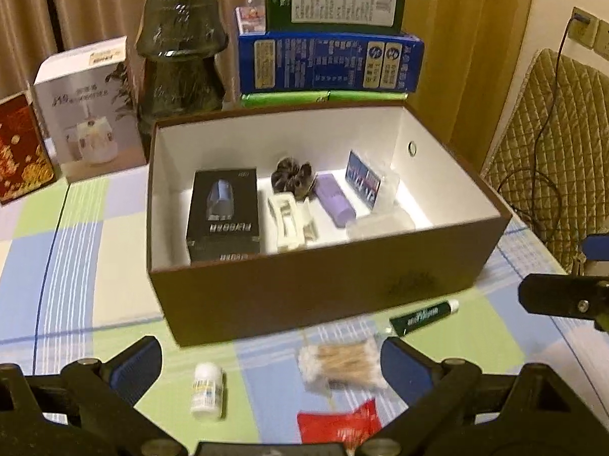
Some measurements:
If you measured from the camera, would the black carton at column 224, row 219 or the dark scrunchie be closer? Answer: The black carton.
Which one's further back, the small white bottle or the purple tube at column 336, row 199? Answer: The purple tube.
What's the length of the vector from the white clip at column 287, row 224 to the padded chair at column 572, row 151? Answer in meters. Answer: Approx. 0.772 meters.
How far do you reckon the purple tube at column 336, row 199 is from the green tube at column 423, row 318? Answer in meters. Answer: Approx. 0.184 meters.
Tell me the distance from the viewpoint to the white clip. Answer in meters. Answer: Approx. 0.450 meters.
